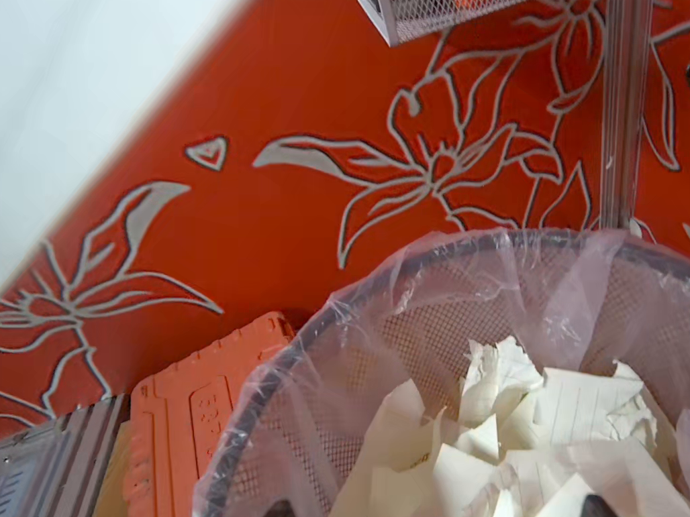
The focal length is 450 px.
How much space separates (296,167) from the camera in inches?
21.13

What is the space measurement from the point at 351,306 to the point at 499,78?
1.262ft

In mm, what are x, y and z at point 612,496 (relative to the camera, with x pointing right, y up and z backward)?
(119, -100, -180)

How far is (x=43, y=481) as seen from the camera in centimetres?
61.6

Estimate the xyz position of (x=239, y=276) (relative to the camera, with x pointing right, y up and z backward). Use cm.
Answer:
(-12.4, -2.1, -60.4)

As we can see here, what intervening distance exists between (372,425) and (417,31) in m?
0.251

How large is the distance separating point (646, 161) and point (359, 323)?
1.628ft

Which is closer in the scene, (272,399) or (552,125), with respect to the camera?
(272,399)

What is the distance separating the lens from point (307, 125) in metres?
0.513

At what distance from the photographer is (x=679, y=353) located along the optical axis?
18.5 cm

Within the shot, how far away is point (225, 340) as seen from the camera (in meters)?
0.604

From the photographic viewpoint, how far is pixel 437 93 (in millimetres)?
505

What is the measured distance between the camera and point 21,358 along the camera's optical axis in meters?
0.633

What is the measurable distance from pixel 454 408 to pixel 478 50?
0.380 metres

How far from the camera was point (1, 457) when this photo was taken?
0.674 m

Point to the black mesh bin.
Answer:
(296, 430)

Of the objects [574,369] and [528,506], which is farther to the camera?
[574,369]

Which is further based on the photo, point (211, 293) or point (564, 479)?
point (211, 293)
